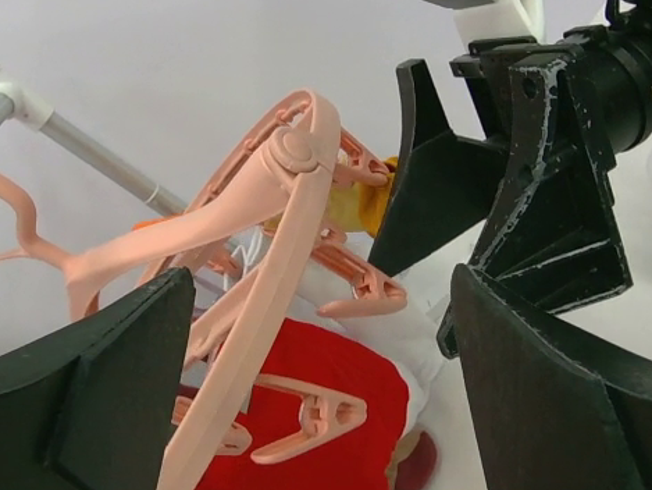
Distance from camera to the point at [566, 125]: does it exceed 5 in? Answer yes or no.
yes
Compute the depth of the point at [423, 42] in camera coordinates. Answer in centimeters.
~68.4 cm
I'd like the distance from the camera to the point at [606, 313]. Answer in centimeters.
~52.3 cm
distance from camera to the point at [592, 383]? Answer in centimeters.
~7.4 cm
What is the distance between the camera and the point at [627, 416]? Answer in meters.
~0.063 m
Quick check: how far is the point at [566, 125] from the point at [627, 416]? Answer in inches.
~6.2 in
